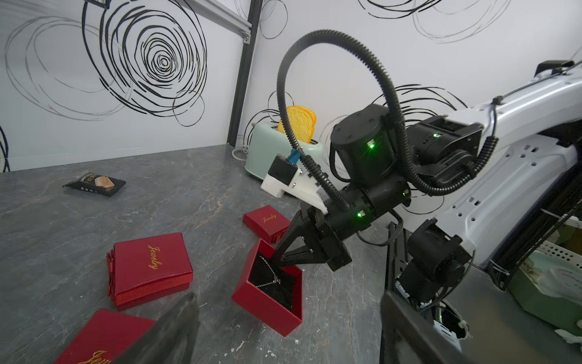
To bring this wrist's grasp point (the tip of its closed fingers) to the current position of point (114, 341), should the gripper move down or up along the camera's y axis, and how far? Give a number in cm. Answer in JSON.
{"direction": "down", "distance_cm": 9.4}

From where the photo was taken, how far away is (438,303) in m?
0.43

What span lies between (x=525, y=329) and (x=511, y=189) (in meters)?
0.36

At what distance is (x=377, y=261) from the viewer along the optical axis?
0.49m

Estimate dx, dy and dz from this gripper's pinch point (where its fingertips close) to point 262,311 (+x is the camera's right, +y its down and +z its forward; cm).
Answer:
(-3.0, 8.4, 13.4)

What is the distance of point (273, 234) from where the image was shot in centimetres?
43.5

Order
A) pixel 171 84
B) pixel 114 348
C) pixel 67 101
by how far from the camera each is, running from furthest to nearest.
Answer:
pixel 171 84 → pixel 67 101 → pixel 114 348

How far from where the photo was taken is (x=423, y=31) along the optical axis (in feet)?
1.78

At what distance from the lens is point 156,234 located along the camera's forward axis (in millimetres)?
368

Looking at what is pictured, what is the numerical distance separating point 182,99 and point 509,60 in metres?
0.90

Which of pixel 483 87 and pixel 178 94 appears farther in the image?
pixel 178 94

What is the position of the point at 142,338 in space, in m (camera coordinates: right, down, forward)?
(-0.048, 0.048, 0.067)

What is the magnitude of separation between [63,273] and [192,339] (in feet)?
1.05

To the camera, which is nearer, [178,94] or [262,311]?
[262,311]

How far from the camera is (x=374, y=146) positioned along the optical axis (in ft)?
0.67

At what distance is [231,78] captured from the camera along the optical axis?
0.79 metres

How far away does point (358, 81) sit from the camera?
645 millimetres

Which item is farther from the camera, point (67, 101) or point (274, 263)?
point (67, 101)

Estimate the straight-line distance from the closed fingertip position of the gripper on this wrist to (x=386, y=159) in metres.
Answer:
0.17

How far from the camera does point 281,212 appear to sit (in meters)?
0.55

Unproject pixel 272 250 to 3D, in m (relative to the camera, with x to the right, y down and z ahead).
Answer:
(-0.025, 0.091, 0.297)

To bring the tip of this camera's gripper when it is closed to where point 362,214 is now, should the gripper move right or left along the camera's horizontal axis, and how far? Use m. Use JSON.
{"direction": "right", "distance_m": 0.090}

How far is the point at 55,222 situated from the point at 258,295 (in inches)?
14.26

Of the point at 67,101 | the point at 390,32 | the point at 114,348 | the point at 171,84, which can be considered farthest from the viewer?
the point at 171,84

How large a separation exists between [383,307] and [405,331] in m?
0.02

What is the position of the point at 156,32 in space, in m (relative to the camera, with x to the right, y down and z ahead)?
(-0.345, -0.368, 0.530)

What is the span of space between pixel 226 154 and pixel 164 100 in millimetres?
248
